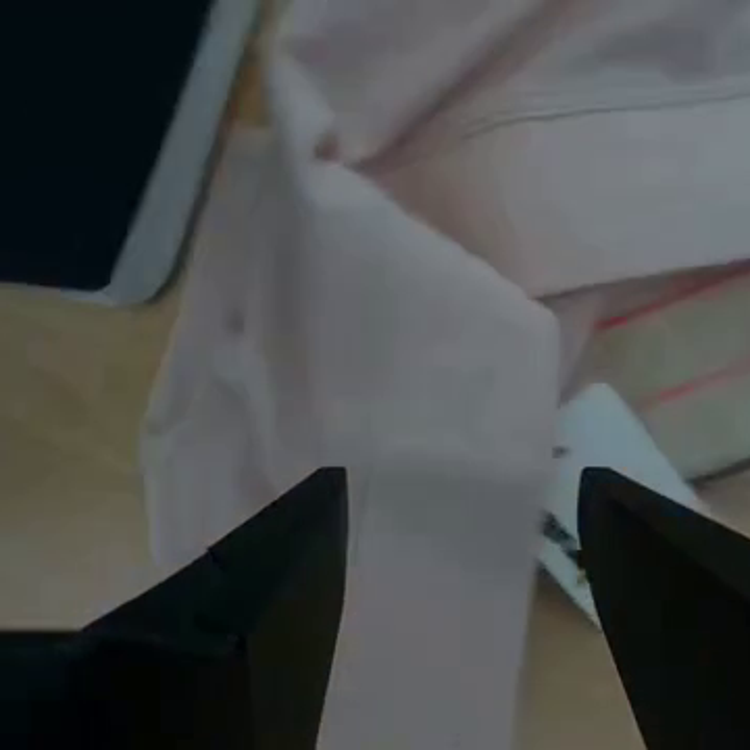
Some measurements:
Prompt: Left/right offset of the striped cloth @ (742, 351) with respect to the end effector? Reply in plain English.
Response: 6.7 centimetres to the right, roughly.

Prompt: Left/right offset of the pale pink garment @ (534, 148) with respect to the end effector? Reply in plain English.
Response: 1.9 centimetres to the right, roughly.

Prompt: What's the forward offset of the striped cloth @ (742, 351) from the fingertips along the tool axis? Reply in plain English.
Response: About 4.8 centimetres along the axis.

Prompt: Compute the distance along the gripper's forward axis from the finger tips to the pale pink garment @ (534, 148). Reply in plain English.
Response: Still 6.0 centimetres.

